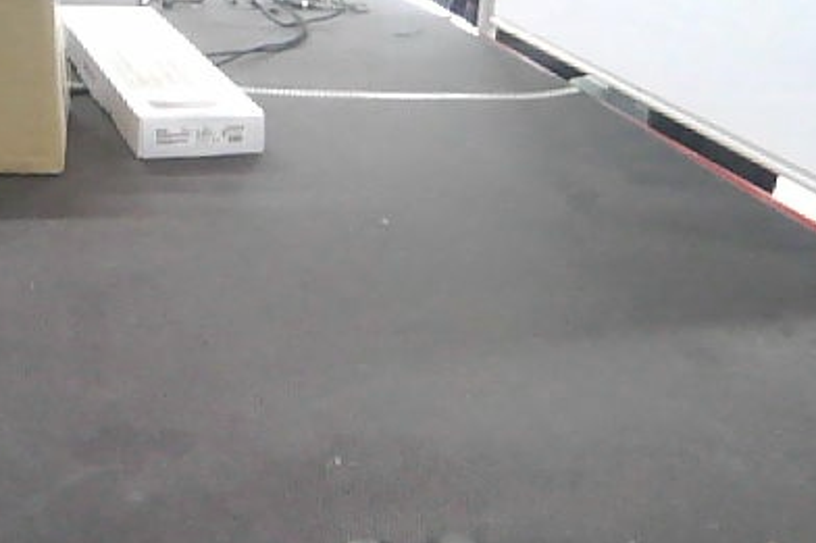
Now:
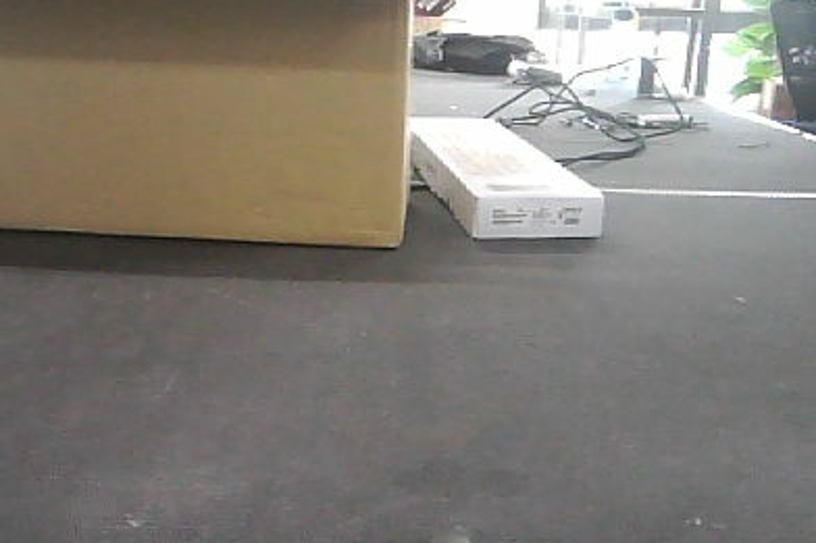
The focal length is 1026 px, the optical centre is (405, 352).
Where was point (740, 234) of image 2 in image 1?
[389, 144]
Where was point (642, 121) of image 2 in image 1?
[304, 1]
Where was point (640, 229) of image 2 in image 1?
[300, 141]
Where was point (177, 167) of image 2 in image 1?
out of view
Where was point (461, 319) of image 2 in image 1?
[129, 260]
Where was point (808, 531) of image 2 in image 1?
[422, 459]
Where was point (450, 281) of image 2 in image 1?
[117, 214]
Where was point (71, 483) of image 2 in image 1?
out of view
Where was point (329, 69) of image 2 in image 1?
out of view
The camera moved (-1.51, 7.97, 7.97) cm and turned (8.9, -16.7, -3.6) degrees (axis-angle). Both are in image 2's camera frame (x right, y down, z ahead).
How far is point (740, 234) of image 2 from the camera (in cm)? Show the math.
Match in image 1: (389, 144)
Lens distortion: small
With the camera's turn undone = (389, 144) rotated by (-8.9, 16.7, 3.6) degrees = (702, 311)
Disparity in y = 311 - 234 = 77 px
Pixels from centre = 311 - 352 = -41 px
Depth = (focal length * move down - pixels from centre * move ahead) / disparity = (1026 * 7.97 - (-41) * 7.97) / 77 = (8177.22 - (-326.77)) / 77 = 8503.99 / 77 = 110.4 cm
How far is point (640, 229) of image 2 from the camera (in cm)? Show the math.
Match in image 1: (300, 141)
Lens distortion: small
With the camera's turn undone = (300, 141) rotated by (-8.9, 16.7, 3.6) degrees = (610, 306)
Disparity in y = 306 - 229 = 77 px
Pixels from centre = 306 - 352 = -46 px
Depth = (focal length * move down - pixels from centre * move ahead) / disparity = (1026 * 7.97 - (-46) * 7.97) / 77 = (8177.22 - (-366.62)) / 77 = 8543.84 / 77 = 111.0 cm
